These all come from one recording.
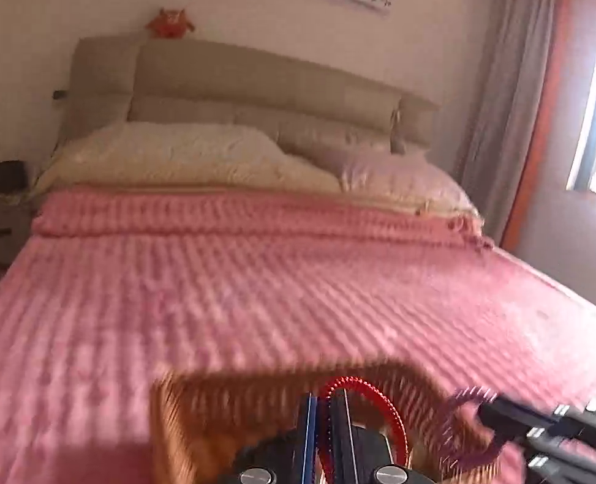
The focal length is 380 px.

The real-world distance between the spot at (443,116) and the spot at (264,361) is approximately 2.19 meters.
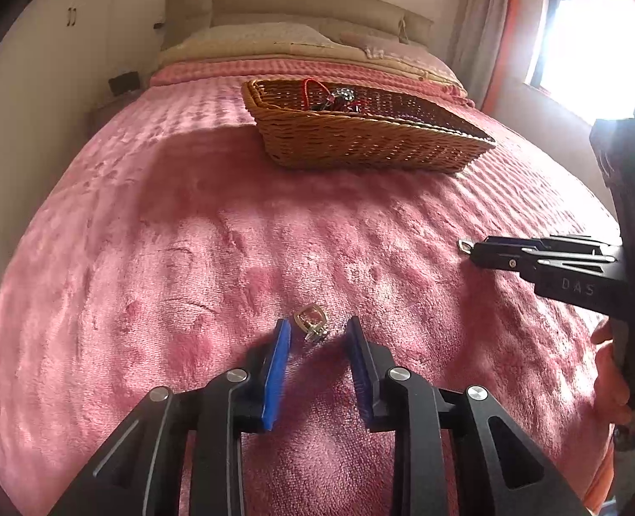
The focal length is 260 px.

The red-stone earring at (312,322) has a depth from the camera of 0.13 meters.
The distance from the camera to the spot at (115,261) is 0.13 meters.
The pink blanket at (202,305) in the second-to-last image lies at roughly 0.57 meters from the camera.
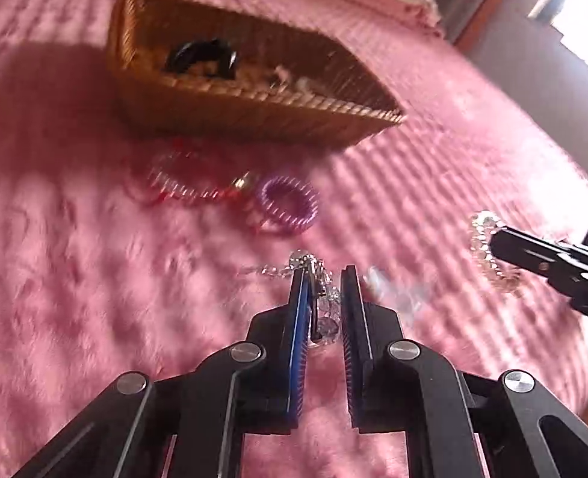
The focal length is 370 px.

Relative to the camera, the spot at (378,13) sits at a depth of 1.09 meters.
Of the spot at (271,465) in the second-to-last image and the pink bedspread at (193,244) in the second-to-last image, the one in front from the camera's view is the spot at (271,465) in the second-to-last image.
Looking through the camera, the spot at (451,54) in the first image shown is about 2.05 meters away.
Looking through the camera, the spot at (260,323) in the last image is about 0.10 meters away.
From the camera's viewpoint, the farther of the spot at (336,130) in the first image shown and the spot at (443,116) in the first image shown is the spot at (443,116) in the first image shown.
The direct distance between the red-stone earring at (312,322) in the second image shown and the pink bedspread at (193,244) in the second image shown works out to 0.09 meters.
